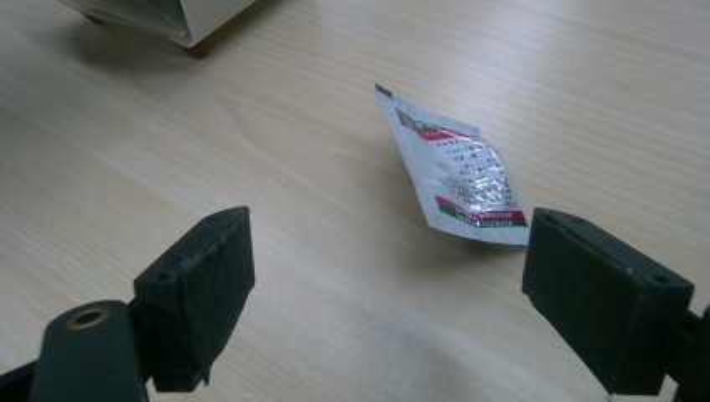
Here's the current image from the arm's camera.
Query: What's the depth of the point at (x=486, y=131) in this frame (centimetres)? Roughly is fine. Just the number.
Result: 21
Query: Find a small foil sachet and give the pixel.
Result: (x=459, y=171)
